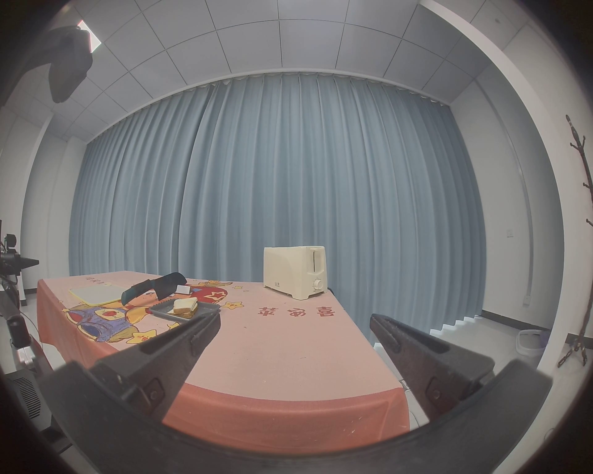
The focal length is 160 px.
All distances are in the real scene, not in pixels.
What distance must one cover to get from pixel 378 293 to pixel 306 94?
198.2 cm

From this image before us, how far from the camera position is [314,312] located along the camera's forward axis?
0.364m

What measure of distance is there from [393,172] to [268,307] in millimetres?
1445

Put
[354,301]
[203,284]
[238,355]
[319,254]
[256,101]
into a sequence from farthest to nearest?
[256,101]
[354,301]
[203,284]
[319,254]
[238,355]

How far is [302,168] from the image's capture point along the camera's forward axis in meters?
1.199

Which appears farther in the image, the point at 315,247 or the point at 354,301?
the point at 354,301

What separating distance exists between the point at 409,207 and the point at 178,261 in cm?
203.5

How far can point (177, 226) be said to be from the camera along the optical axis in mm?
1182

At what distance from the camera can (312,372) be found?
165mm

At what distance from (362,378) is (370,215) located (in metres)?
1.226

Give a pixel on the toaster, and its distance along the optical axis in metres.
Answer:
[295,271], 0.471 metres

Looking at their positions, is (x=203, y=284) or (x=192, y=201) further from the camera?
(x=192, y=201)

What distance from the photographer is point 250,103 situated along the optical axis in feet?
4.214

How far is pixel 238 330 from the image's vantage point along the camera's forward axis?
0.875ft

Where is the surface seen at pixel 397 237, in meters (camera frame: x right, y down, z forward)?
(0.827, -0.001, 1.193)

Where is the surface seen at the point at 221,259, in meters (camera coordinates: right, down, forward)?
(-0.602, 0.179, 1.196)

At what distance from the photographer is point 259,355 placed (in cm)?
19.8

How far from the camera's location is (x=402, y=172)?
1223mm
